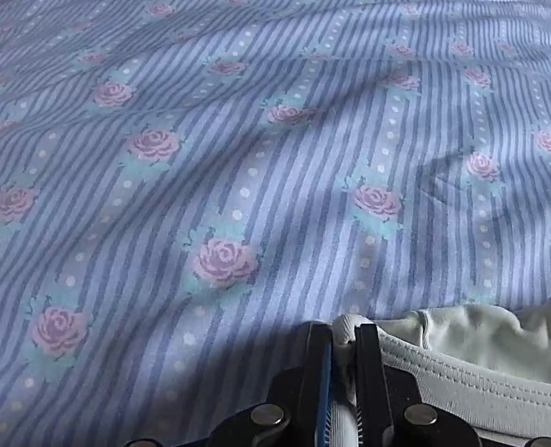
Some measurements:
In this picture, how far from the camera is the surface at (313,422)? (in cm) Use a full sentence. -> The camera sees the surface at (313,422) at a depth of 7.7 cm.
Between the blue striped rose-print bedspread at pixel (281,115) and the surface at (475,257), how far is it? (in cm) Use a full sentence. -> From the surface at (475,257) to the blue striped rose-print bedspread at pixel (281,115) it is 11.3 cm.
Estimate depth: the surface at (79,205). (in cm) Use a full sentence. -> The estimated depth of the surface at (79,205) from the camera is 15.4 cm.
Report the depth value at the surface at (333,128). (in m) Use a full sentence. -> The surface at (333,128) appears at a camera distance of 0.182 m.
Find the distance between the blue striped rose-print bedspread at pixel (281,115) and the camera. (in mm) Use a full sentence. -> The blue striped rose-print bedspread at pixel (281,115) sits 196 mm from the camera.
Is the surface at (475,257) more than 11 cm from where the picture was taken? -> Yes.
